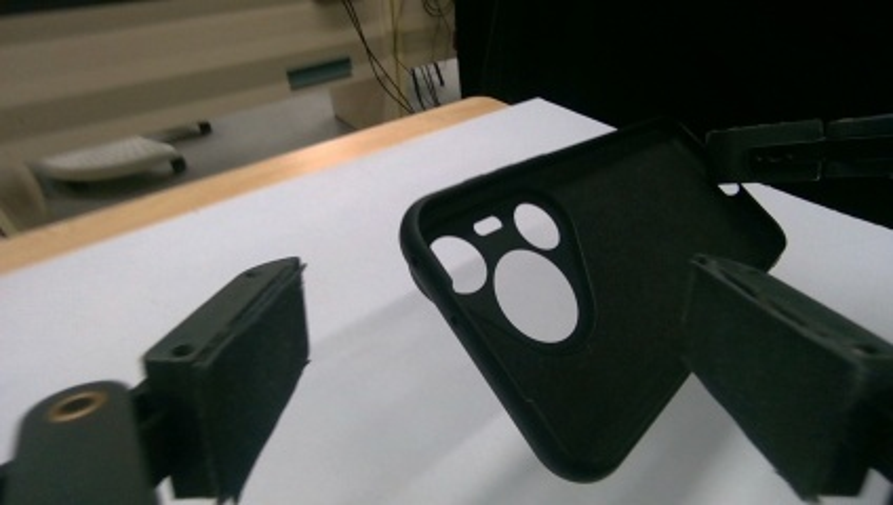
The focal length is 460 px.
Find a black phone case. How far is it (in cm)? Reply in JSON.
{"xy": [637, 207], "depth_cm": 17.1}
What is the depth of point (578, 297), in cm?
13.9
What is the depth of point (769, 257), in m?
0.184
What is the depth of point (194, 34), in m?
1.182
